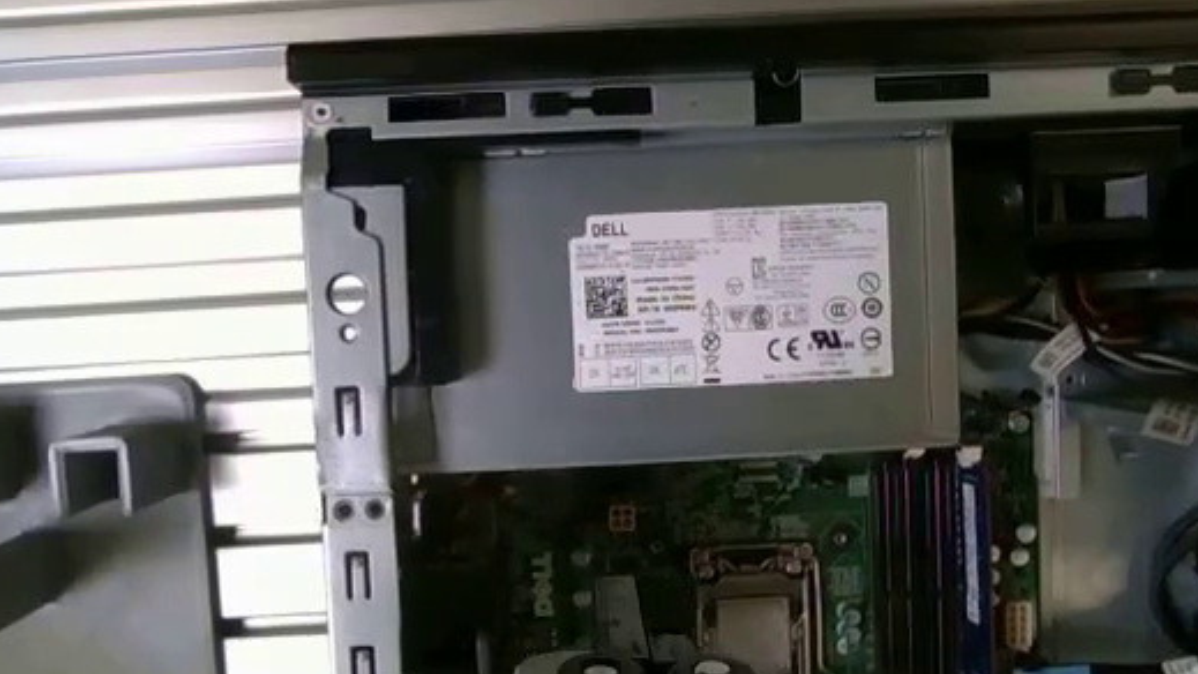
In real life, the white label at (716, 294) is about 3 inches long.
